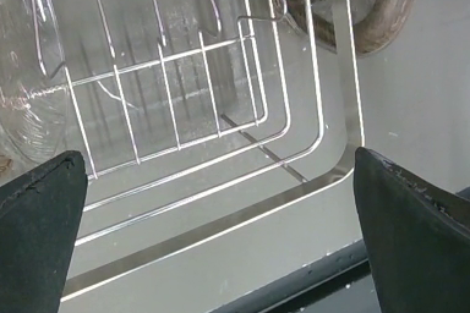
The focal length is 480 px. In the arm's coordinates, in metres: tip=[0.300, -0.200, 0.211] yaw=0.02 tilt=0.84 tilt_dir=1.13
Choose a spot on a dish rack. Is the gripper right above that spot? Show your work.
Dish rack: pixel (214, 117)
Where the gripper would land: (96, 93)
Gap right in the image ≈ 0.089 m
Gap up in the image ≈ -0.025 m
Image right, in the arm's axes = (cos(yaw), sin(yaw)) = (cos(0.02), sin(0.02)) = (1.000, 0.020)
Image up, in the arm's axes = (-sin(yaw), cos(yaw)) = (-0.020, 1.000)
Move = gap right * image right + gap up * image up = 0.089 * (1.000, 0.020) + (-0.025) * (-0.020, 1.000) = (0.089, -0.023) m
New position = tip + move = (0.300, -0.200) + (0.089, -0.023) = (0.389, -0.223) m
Length of the move = sqrt(0.089^2 + (-0.023)^2) = 0.092 m
Lined up (within 0.02 m)? 0.092 >= 0.02, so no
